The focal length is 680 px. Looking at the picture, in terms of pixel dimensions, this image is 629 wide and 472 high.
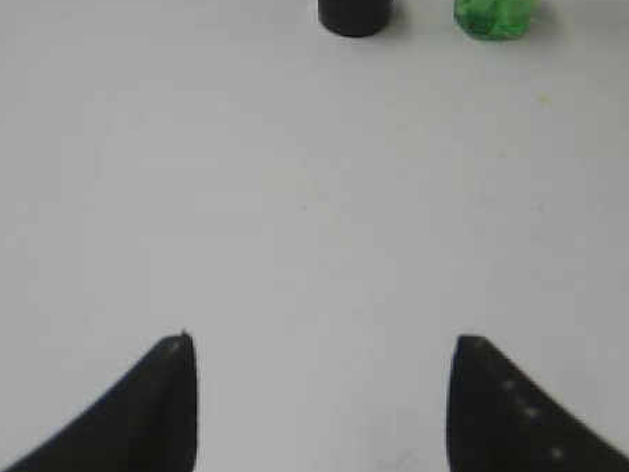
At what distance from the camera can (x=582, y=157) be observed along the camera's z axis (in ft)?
1.493

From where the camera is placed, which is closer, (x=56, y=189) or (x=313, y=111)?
(x=56, y=189)

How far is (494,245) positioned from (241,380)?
16.8 cm

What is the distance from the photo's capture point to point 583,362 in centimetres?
36.3

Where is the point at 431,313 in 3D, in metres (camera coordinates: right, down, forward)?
(0.064, 0.042, 0.378)

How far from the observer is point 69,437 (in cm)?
8.6

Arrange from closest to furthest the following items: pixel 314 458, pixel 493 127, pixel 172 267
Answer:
pixel 314 458
pixel 172 267
pixel 493 127

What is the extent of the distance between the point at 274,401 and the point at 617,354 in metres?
0.180

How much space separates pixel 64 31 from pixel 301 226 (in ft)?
0.877

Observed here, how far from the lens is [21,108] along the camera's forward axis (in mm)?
474

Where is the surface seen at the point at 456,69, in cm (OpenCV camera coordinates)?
(10.6, -12.5, 51.0)

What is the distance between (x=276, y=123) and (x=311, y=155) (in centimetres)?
3.9

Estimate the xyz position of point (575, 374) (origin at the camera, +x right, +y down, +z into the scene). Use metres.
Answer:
(0.133, 0.071, 0.359)

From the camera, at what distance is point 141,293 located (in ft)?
1.256

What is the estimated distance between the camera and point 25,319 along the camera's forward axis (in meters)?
0.372

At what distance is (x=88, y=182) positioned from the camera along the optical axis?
1.419ft

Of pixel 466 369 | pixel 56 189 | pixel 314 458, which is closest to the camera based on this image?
pixel 466 369

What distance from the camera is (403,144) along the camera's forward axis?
0.459 m

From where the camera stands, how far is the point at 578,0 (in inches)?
22.26

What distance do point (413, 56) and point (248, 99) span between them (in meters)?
0.133

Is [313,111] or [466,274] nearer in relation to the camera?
[466,274]

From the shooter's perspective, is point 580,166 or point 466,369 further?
point 580,166

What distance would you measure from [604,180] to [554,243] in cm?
6.7
